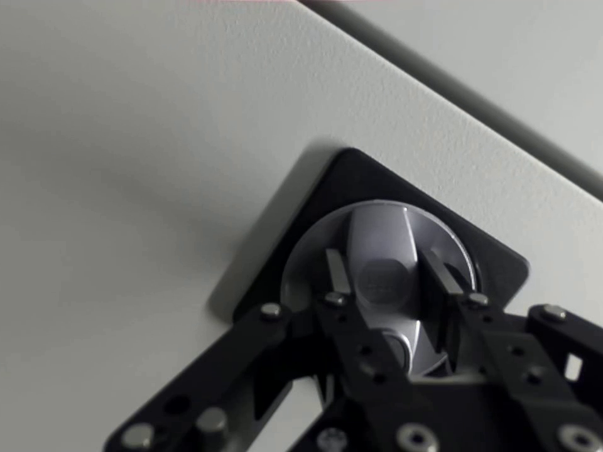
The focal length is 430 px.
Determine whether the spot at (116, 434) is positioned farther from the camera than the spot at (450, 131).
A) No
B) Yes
A)
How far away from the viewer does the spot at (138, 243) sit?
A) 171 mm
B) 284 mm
A)
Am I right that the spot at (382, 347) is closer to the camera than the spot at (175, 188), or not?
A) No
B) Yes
B)
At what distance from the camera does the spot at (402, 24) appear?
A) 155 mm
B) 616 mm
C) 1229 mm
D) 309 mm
A)
